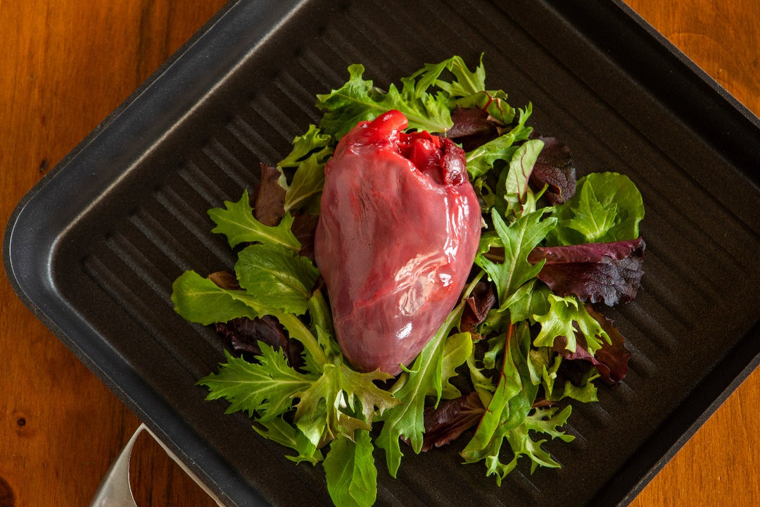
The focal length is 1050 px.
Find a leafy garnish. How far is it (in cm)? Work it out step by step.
Pixel: (599, 211)
Endpoints: (547, 238), (639, 193)
Apparent size = sqrt((639 - 547)^2 + (238 - 193)^2) = 102 px
Real size ≈ 4.9 cm
Distance = focal length * real size / apparent size = 1050 * 4.9 / 102 = 50.4 cm
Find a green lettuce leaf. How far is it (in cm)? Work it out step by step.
Pixel: (416, 397)
Endpoints: (388, 471), (461, 303)
Apparent size = sqrt((461 - 388)^2 + (471 - 303)^2) = 183 px
Real size ≈ 8.4 cm
Distance = focal length * real size / apparent size = 1050 * 8.4 / 183 = 48.2 cm
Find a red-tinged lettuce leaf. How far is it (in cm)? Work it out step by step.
Pixel: (592, 270)
Endpoints: (528, 259), (643, 271)
Apparent size = sqrt((643 - 528)^2 + (271 - 259)^2) = 116 px
Real size ≈ 5.4 cm
Distance = focal length * real size / apparent size = 1050 * 5.4 / 116 = 48.9 cm
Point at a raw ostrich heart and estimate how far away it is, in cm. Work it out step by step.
Pixel: (395, 239)
Endpoints: (383, 371), (404, 115)
Apparent size = sqrt((404 - 383)^2 + (371 - 115)^2) = 257 px
Real size ≈ 11.0 cm
Distance = focal length * real size / apparent size = 1050 * 11.0 / 257 = 44.9 cm
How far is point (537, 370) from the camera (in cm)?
49.0
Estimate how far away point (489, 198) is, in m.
0.503
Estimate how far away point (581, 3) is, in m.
0.525
